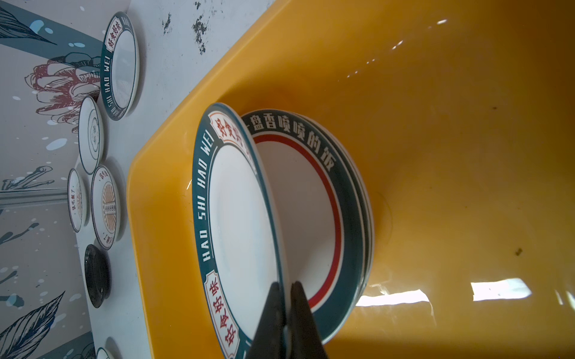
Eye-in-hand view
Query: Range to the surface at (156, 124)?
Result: Maybe 0.34 m.
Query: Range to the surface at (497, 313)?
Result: Maybe 0.11 m.
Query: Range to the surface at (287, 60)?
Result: Maybe 0.13 m.
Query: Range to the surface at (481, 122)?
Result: Maybe 0.12 m.
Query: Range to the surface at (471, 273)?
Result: Maybe 0.12 m.
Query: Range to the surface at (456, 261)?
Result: Maybe 0.12 m.
